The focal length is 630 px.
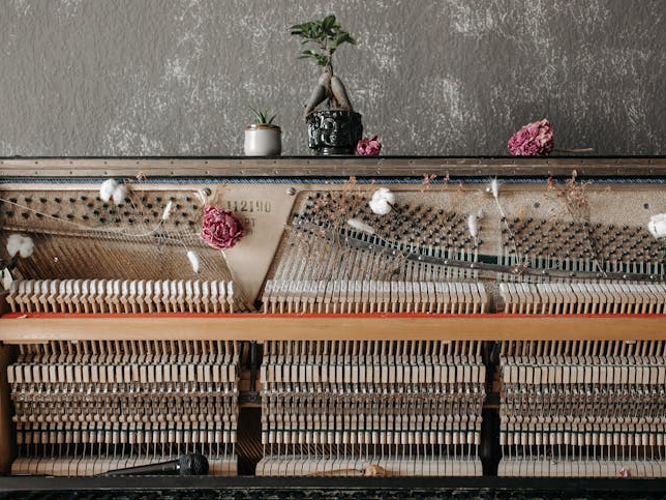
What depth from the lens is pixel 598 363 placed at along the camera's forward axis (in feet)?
8.18

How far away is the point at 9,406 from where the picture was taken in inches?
102

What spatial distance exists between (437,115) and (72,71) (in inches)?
78.6

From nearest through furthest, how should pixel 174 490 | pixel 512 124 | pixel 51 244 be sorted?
pixel 174 490, pixel 51 244, pixel 512 124

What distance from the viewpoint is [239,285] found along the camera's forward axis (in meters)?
2.66

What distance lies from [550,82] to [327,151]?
1457 mm

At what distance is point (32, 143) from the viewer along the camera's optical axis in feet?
11.6

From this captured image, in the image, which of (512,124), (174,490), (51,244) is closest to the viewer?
(174,490)

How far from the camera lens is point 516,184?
8.48 feet

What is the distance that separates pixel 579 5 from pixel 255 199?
2.09 metres

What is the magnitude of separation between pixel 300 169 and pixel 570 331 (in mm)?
1234

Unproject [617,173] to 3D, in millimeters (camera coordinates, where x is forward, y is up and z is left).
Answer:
(2520, 306, -1142)

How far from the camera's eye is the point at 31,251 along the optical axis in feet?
8.76

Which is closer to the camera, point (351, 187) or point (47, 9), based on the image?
point (351, 187)

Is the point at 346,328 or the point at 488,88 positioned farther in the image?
the point at 488,88

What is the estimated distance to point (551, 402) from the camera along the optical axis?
2.50 m

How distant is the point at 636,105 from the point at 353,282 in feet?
6.40

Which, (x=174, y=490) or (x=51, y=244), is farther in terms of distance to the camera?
(x=51, y=244)

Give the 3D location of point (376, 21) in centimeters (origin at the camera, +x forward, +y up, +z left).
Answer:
(343, 123, -24)

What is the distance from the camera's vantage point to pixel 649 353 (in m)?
2.54

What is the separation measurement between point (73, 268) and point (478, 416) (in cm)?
180

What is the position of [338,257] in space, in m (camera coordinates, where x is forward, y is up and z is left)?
(2.64, -0.03, -0.02)

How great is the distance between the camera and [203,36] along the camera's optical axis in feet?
11.4
